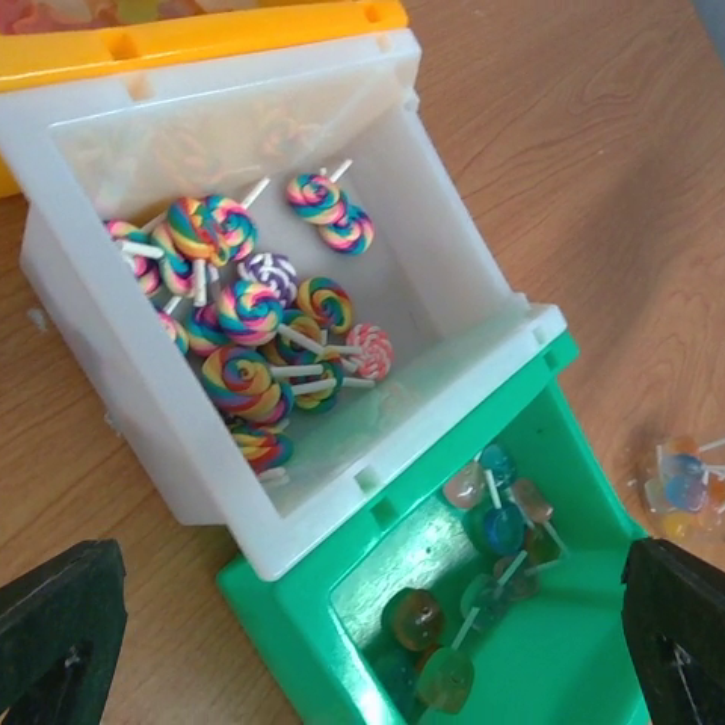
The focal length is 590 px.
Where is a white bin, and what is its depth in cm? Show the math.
Pixel: (109, 147)
Edge pixels: (173, 67), (392, 480)
Apparent span = sqrt((392 - 173)^2 + (480 - 67)^2) = 467 px
Real span ≈ 12.0 cm
Distance from the camera = focal length * real span / apparent span = 590 * 12.0 / 467 = 15.2 cm
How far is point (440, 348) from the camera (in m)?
0.262
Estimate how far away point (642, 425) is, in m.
0.370
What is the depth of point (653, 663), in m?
0.085
